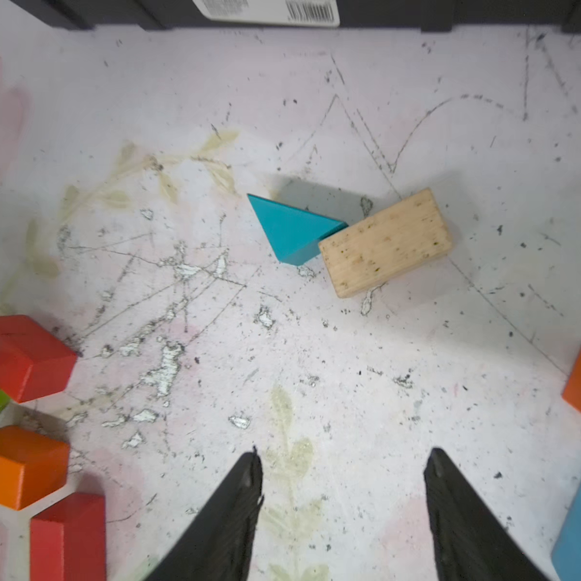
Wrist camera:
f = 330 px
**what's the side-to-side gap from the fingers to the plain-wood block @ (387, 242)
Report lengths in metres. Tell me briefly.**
That's 0.022 m to the right.

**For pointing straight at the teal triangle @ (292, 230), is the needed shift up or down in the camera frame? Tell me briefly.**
Move up in the image.

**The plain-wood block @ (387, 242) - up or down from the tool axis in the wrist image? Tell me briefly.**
Move the hand up.

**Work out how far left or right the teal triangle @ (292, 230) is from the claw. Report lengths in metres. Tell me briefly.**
Close to 0.026 m to the left.

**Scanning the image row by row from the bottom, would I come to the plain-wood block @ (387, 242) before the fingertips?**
No.

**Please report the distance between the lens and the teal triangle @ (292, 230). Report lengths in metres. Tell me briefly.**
Approximately 0.169 m.

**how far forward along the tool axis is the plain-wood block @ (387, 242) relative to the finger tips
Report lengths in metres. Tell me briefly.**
Looks like 0.087 m.

